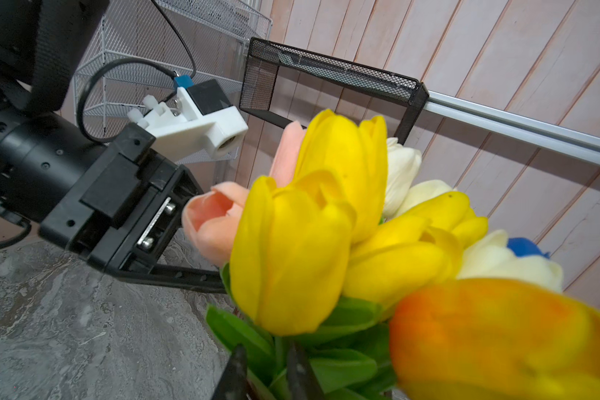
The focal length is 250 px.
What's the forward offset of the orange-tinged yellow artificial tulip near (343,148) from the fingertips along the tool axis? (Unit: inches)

0.5 in

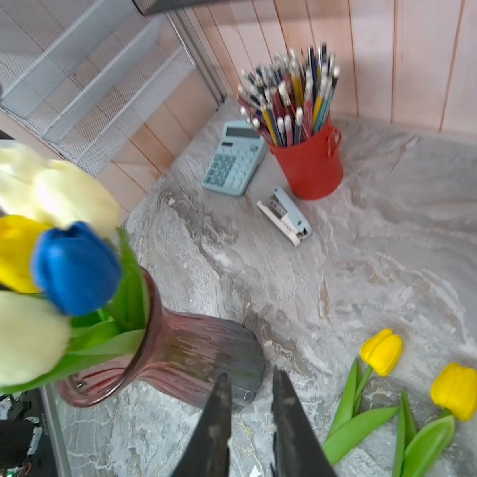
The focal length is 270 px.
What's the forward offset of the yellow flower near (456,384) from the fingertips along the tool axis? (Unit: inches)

3.9 in

